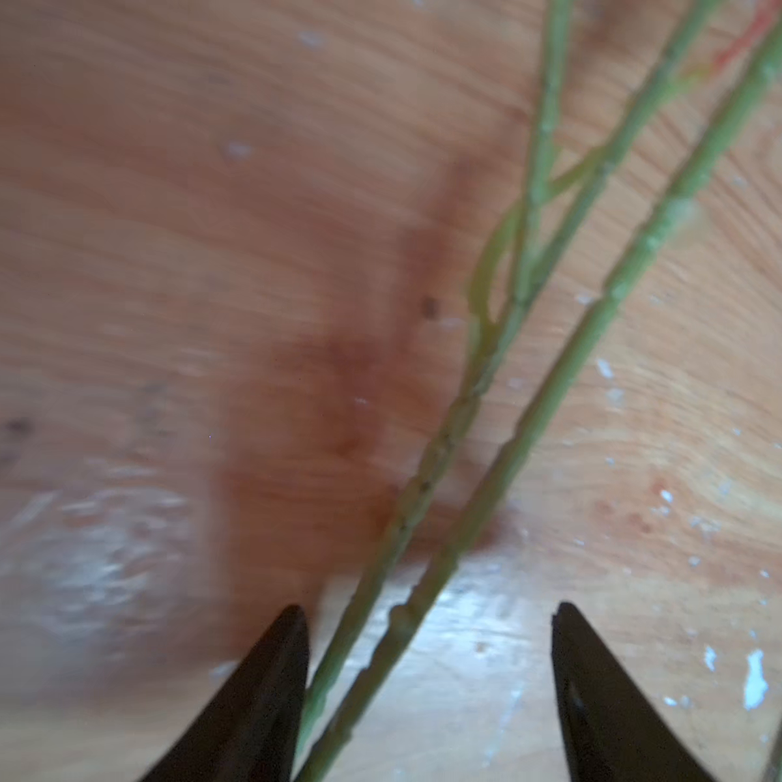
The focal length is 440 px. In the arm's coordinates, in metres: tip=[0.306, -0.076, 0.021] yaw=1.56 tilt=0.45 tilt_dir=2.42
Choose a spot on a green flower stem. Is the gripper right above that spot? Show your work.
Green flower stem: at (401, 620)
Going straight down, the gripper lands at: (408, 595)
Offset right in the picture ≈ -0.001 m
Offset up in the picture ≈ -0.006 m
Picture right, in the arm's axes = (cos(yaw), sin(yaw)) = (cos(1.56), sin(1.56)) = (0.011, 1.000)
Picture up, in the arm's axes = (-sin(yaw), cos(yaw)) = (-1.000, 0.011)
Move = offset right · picture right + offset up · picture up = -0.001 · (0.011, 1.000) + (-0.006) · (-1.000, 0.011) = (0.006, -0.001) m
Goal = tip + move = (0.306, -0.076) + (0.006, -0.001) = (0.312, -0.077) m
Distance to move = √(0.006² + (-0.001)²) = 0.006 m
Lined up (within 0.02 m)? 0.006 < 0.02, so yes
